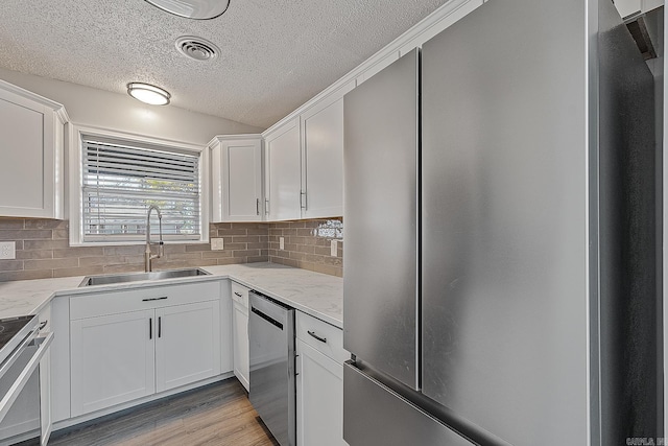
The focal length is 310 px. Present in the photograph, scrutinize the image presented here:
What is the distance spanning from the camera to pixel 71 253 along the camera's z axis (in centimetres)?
238

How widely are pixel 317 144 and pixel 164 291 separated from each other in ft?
4.96

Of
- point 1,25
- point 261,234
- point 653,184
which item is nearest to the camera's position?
point 653,184

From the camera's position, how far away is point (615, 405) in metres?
0.55

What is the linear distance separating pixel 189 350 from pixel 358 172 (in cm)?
207

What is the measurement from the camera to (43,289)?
1896mm

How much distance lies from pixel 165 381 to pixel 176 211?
57.4 inches

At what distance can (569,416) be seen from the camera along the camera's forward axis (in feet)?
1.69

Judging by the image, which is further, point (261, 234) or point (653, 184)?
point (261, 234)

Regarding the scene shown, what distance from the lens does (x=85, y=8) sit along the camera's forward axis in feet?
5.09

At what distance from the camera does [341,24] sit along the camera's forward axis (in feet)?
5.50

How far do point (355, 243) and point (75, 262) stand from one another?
2.50m

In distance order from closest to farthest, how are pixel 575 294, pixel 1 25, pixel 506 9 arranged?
1. pixel 575 294
2. pixel 506 9
3. pixel 1 25

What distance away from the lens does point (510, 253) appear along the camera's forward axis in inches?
23.6

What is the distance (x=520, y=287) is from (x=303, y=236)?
237 centimetres

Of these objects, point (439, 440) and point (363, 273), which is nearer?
point (439, 440)

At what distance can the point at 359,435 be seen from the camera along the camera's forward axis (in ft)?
3.36

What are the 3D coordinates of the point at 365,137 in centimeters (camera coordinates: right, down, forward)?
(10, -27, 98)

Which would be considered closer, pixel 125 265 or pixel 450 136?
pixel 450 136

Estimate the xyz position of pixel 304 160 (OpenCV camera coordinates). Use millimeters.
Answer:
(-211, -444, 2193)

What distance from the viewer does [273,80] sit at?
2.32m

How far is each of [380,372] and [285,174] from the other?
5.90 ft

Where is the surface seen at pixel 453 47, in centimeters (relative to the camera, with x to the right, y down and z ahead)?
(28, -41, 72)
